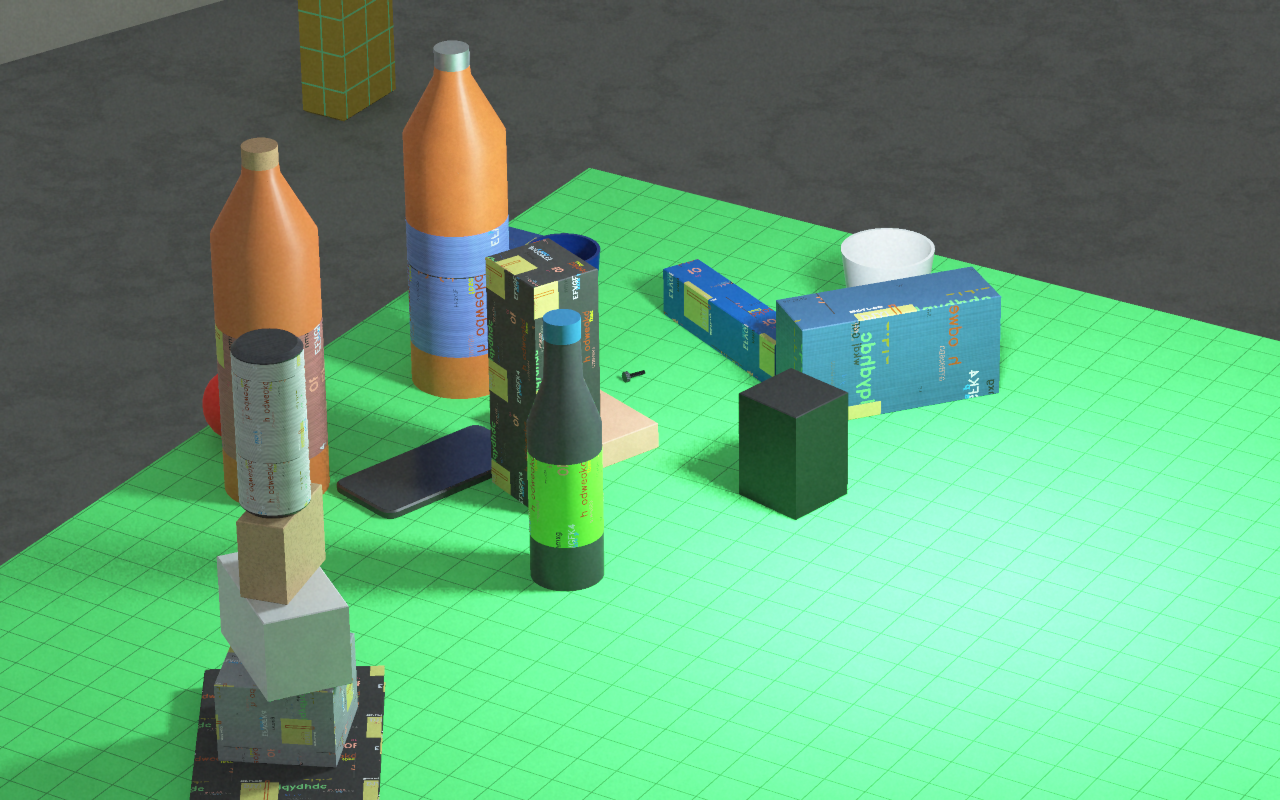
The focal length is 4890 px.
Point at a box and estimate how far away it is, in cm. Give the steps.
Position in the image: (722, 316)
Opposite edges: (705, 342), (742, 289)
Apparent span = √((742 − 705)² + (342 − 289)²) = 65 px
Physical span ≈ 5.8 cm
Distance = focal length × physical span ÷ apparent span = 4890 × 5.8 ÷ 65 = 436.3 cm
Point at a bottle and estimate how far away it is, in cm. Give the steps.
Position in the image: (452, 225)
Opposite edges: (450, 40), (464, 398)
Apparent span = √((464 − 450)² + (398 − 40)²) = 358 px
Physical span ≈ 31.8 cm
Distance = focal length × physical span ÷ apparent span = 4890 × 31.8 ÷ 358 = 434.4 cm
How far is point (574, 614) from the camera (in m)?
3.890
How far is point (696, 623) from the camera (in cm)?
387.5
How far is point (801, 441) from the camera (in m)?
3.993
